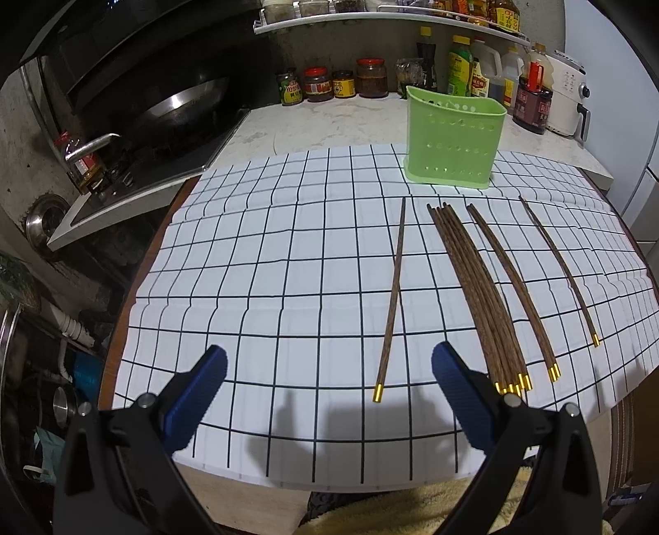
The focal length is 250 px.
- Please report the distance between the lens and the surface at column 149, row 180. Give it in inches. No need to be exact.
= 20
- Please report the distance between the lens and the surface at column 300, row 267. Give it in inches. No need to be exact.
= 11
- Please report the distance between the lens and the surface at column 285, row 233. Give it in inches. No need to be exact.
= 12
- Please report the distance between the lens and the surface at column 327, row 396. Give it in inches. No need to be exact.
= 8
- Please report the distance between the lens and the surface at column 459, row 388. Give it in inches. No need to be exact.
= 3
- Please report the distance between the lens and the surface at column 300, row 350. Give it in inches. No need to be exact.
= 9
